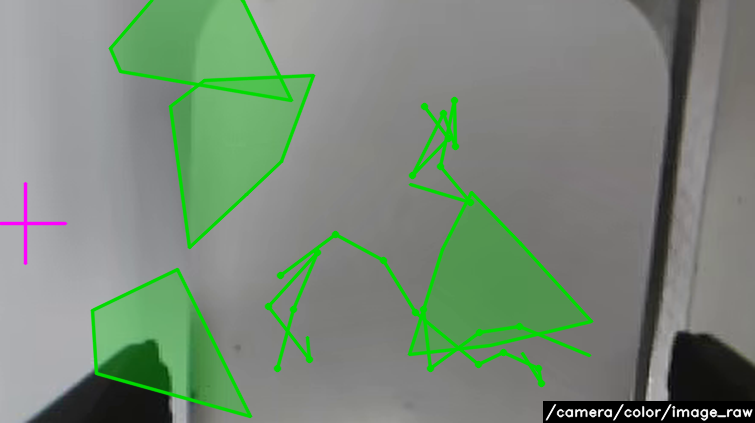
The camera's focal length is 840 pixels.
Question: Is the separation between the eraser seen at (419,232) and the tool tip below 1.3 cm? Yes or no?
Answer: no

